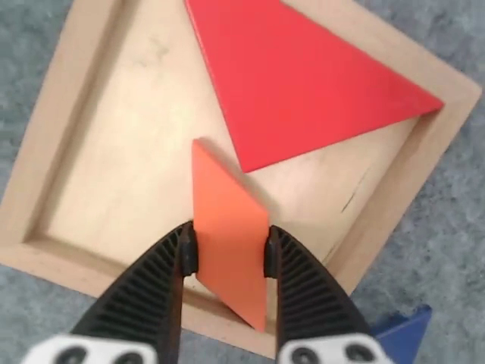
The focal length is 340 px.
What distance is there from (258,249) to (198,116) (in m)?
0.05

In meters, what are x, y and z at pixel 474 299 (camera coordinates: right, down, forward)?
(0.103, 0.053, 0.150)

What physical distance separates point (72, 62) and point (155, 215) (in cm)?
5.5

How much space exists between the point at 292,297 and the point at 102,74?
0.09 meters

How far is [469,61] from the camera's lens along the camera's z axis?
12.0 cm

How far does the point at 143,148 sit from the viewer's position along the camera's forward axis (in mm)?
116

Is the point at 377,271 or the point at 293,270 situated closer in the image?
the point at 293,270

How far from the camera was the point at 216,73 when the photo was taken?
0.10 meters

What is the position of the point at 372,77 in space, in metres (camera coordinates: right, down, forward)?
(0.042, -0.032, 0.109)

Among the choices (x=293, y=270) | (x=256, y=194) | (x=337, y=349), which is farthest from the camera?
(x=256, y=194)

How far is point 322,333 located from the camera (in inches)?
3.08

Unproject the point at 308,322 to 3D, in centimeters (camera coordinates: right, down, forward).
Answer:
(1.6, 3.4, 8.2)

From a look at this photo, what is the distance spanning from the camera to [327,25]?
104mm

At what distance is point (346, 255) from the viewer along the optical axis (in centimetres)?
12.7

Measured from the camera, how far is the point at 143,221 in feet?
0.40

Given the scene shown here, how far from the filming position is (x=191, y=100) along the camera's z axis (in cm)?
11.3

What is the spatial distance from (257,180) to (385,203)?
0.05 meters

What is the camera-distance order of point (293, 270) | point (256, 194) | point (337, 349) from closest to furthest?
point (337, 349) < point (293, 270) < point (256, 194)

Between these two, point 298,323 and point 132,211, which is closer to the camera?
point 298,323

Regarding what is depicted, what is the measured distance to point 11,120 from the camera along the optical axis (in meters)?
0.11

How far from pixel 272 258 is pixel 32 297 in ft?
0.30

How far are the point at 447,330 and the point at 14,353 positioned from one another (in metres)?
0.18
